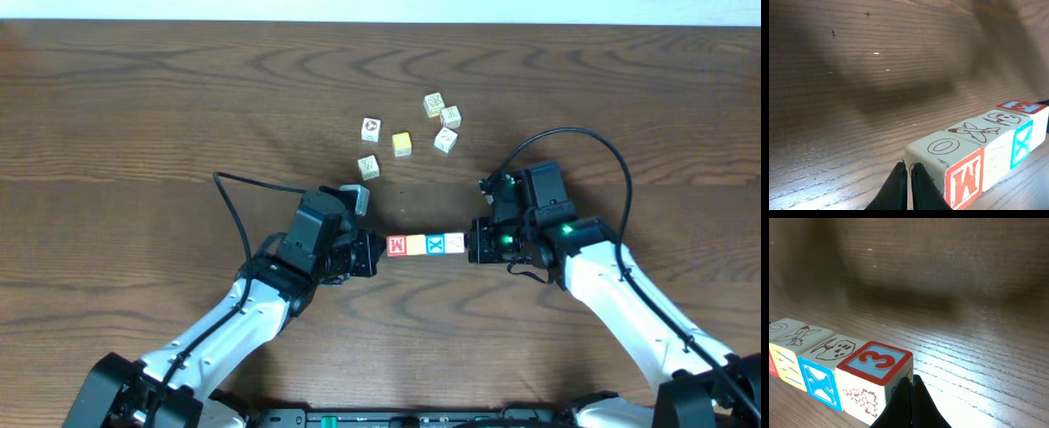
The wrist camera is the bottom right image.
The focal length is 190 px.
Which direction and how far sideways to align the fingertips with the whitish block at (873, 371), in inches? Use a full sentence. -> Laterally, the whitish block at (873, 371) lies away from the gripper tips by 0.6 inches left.
